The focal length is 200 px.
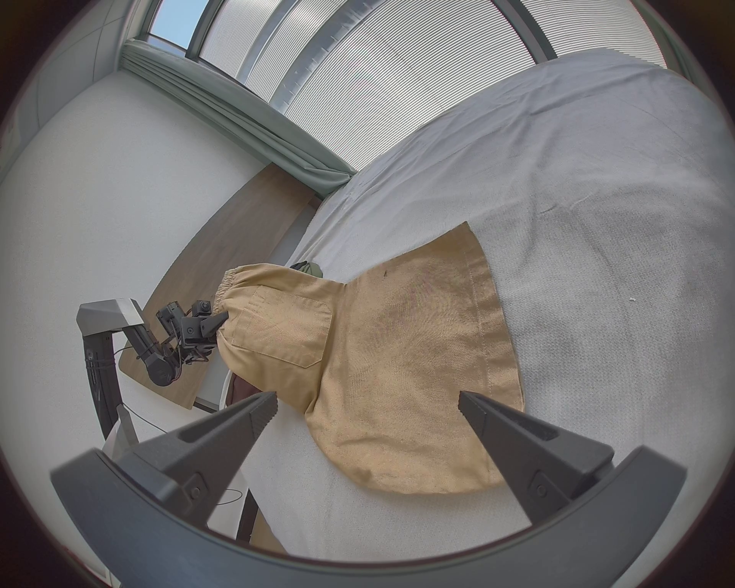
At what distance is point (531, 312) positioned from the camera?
12.9 centimetres

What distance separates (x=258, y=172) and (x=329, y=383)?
1395mm

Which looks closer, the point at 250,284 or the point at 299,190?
the point at 250,284

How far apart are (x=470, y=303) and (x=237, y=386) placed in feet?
1.922

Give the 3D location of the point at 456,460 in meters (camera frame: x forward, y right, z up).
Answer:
(0.112, 0.067, -0.123)

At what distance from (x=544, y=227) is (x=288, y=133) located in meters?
1.376

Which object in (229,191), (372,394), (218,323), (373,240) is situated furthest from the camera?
(229,191)

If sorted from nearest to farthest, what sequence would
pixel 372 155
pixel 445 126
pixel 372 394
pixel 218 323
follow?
pixel 372 394, pixel 218 323, pixel 445 126, pixel 372 155

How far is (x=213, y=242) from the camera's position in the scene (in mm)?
847

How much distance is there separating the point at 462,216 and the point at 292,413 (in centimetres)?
39.8

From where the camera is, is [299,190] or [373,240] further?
[299,190]

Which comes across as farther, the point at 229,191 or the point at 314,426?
the point at 229,191

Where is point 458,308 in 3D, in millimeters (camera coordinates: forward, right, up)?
(185, 91, -13)

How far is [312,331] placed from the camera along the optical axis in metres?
0.291

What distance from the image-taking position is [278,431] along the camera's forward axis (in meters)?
0.285

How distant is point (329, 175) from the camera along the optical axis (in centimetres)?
113.4

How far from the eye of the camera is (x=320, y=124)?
0.942m

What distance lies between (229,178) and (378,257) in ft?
4.068

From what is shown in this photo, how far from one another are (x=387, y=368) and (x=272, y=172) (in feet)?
4.773

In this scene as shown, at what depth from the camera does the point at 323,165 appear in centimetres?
111.3

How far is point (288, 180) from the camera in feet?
3.947

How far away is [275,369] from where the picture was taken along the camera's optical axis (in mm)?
248

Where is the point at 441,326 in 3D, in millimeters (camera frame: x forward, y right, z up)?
(189, 75, -32)
